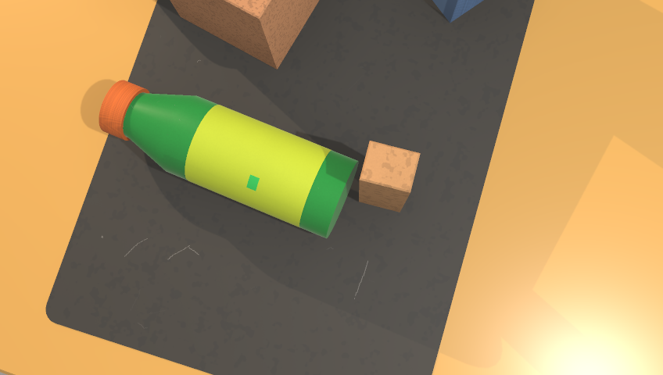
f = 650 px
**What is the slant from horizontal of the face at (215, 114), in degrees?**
39°

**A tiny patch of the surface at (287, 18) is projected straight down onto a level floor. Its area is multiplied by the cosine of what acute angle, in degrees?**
90°

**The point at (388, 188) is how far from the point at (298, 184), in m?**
0.050 m

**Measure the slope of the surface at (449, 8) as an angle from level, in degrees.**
90°

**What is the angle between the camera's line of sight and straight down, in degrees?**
9°

